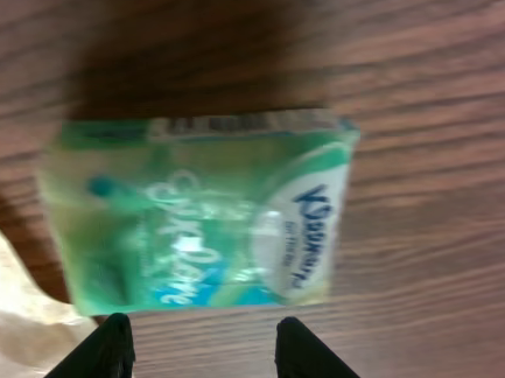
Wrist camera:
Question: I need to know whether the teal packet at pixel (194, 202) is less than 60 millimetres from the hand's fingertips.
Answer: Yes.

